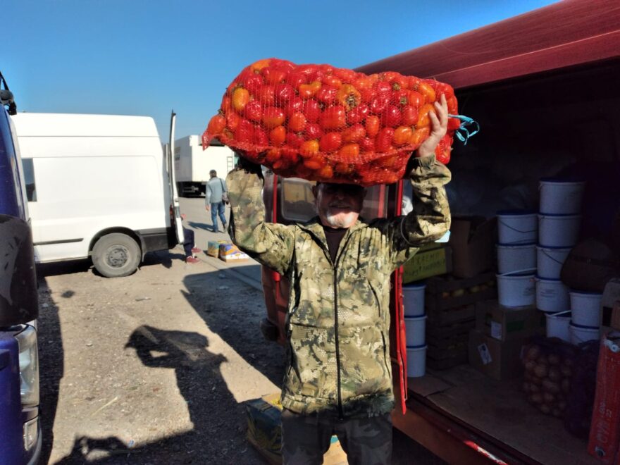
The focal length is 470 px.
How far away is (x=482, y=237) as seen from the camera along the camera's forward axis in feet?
13.9

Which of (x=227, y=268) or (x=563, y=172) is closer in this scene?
(x=563, y=172)

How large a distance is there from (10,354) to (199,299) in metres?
5.51

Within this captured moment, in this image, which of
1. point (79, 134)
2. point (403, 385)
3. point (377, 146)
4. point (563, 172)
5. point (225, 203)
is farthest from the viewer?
point (225, 203)

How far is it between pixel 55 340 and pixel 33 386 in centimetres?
379

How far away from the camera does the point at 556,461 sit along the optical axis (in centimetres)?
272

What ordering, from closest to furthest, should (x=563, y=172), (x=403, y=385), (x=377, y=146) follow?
(x=377, y=146) < (x=403, y=385) < (x=563, y=172)

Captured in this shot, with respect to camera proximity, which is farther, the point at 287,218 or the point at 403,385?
the point at 287,218

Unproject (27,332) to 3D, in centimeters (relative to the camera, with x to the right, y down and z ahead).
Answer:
(-154, 55, 254)

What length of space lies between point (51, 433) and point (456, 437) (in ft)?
10.6

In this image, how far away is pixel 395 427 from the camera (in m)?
3.44

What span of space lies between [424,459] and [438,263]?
1568 millimetres

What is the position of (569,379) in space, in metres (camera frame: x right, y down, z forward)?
(1.87, 1.06, 3.36)

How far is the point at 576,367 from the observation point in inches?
127

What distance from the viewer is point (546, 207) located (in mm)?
3938

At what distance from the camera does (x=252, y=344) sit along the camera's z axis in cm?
573

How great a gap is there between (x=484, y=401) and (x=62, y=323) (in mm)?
5698

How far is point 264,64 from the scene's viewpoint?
2029mm

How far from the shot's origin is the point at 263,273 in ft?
16.3

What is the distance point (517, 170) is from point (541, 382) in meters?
2.26

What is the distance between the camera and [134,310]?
7180 millimetres

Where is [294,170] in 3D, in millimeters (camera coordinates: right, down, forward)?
(-69, -281, 2121)
